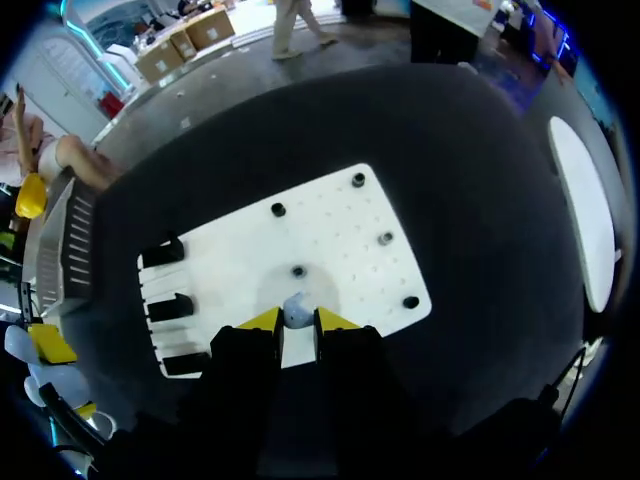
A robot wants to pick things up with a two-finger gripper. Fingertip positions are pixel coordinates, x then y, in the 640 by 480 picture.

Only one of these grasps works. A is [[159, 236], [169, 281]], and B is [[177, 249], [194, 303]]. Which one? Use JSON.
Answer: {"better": "A", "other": "finger_hits_object"}

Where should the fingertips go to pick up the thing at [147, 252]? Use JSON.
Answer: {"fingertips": [[166, 238], [171, 273]]}

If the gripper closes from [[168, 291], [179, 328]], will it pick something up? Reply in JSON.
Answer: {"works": true}

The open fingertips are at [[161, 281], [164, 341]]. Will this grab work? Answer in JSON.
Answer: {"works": true}

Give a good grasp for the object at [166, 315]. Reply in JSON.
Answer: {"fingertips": [[172, 289], [181, 329]]}

